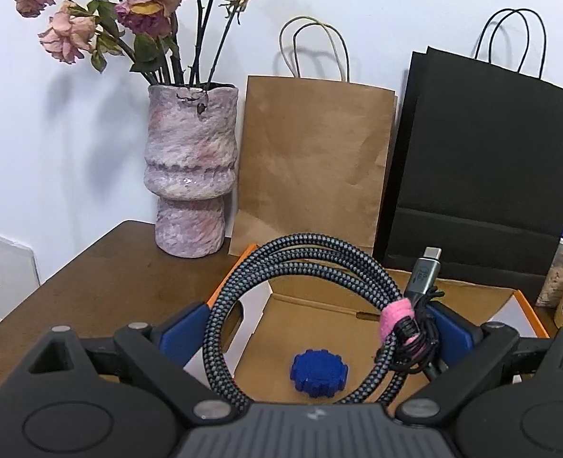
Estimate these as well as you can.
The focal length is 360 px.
Q: Estimate how far from the lens the spot at x=451, y=200 is.
1) 15 centimeters
2) 40 centimeters
3) 9 centimeters
4) 25 centimeters
A: 2
Q: Range to the spot at x=185, y=296?
1) 91 centimeters
2) 42 centimeters
A: 2
Q: How far are the spot at x=49, y=83 and the spot at x=422, y=26 from each other?
1) 16 centimeters
2) 34 centimeters
3) 69 centimeters
4) 141 centimeters
A: 3
Q: I want to know how far the spot at x=49, y=83 is from the camera.
1) 56 centimeters
2) 93 centimeters
A: 1
Q: Distance from camera to the spot at x=422, y=26: does it exceed 100 centimeters?
1) No
2) Yes
A: 1
Q: Tell me the distance between the spot at x=185, y=296 and the spot at x=42, y=198.
1) 13 centimeters
2) 51 centimeters
3) 25 centimeters
4) 104 centimeters
A: 2
